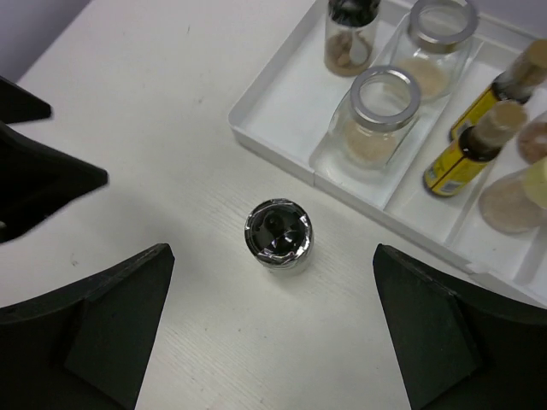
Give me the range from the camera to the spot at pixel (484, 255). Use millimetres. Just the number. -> 373
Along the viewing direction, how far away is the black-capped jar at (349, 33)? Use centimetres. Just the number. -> 38.9
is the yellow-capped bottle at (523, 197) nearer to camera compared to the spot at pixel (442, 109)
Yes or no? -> Yes.
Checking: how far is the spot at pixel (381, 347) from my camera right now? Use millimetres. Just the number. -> 362
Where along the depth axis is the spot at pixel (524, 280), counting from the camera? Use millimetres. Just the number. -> 362
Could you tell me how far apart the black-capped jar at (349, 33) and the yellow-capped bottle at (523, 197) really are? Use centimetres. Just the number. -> 25.4
